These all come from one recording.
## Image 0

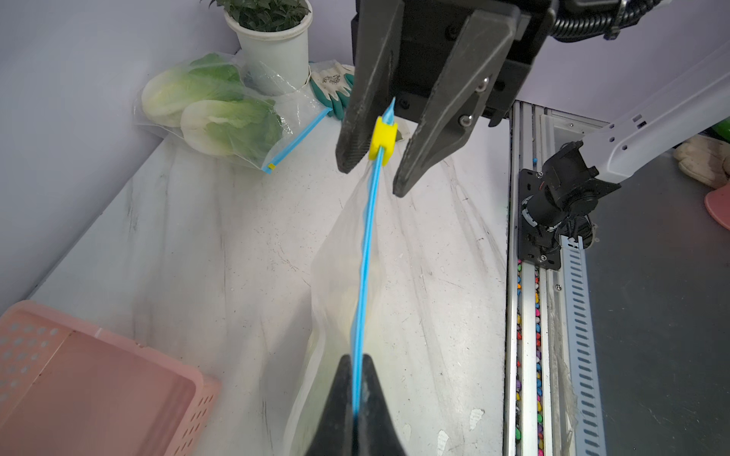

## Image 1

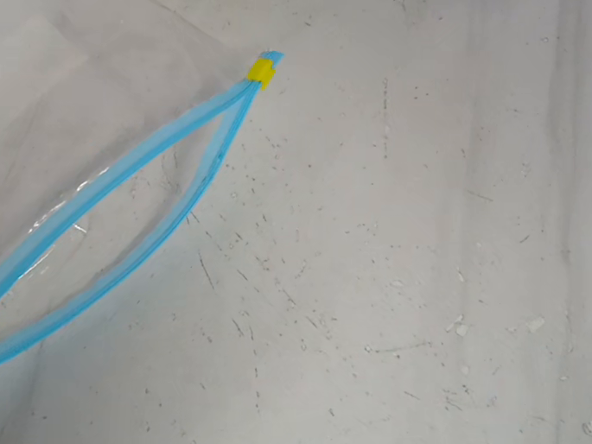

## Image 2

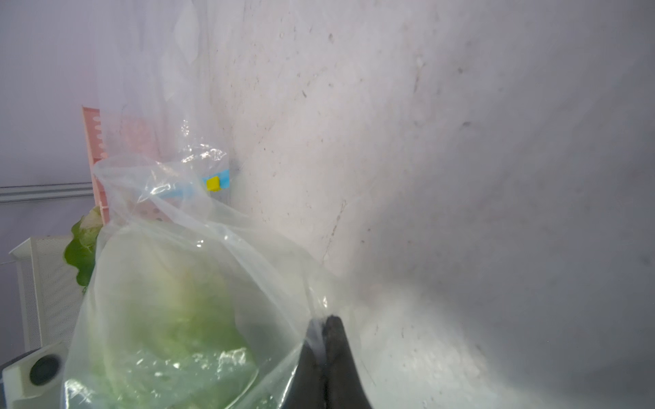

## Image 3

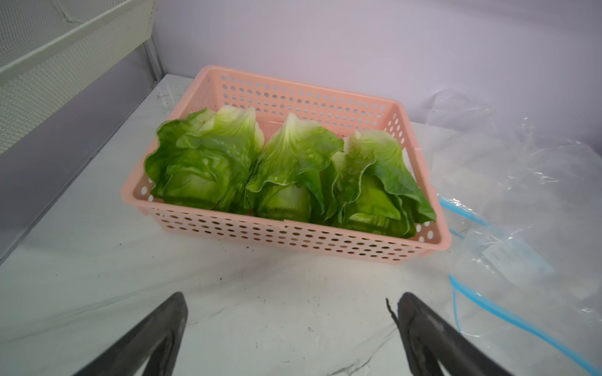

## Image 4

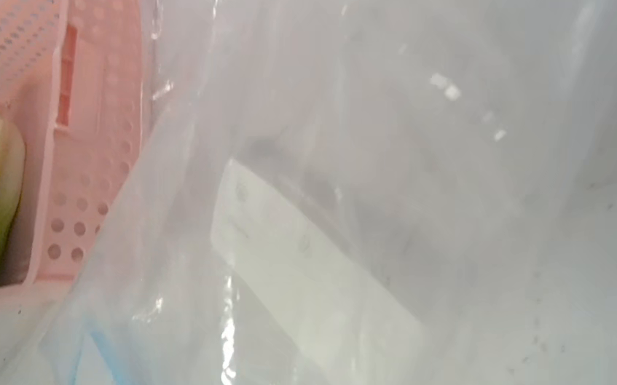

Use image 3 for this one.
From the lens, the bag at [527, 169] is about 44 cm away.
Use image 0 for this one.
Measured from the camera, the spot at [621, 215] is 52 cm away.
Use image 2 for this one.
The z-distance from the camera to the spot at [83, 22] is 35 cm.
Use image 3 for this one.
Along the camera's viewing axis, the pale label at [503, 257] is 31 cm out.
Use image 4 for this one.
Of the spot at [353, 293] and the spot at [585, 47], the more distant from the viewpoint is the spot at [353, 293].
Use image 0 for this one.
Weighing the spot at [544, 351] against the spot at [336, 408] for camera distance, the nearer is the spot at [336, 408].
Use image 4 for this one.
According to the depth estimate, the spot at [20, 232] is 47 cm from the camera.
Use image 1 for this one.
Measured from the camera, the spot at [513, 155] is 36 cm away.
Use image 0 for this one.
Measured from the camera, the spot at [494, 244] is 47 cm away.
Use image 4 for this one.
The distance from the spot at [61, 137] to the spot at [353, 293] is 20 cm.
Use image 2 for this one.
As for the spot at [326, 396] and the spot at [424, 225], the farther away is the spot at [424, 225].
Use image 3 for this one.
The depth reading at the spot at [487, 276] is 29 cm.
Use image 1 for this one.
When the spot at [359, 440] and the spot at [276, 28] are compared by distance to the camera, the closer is the spot at [359, 440].
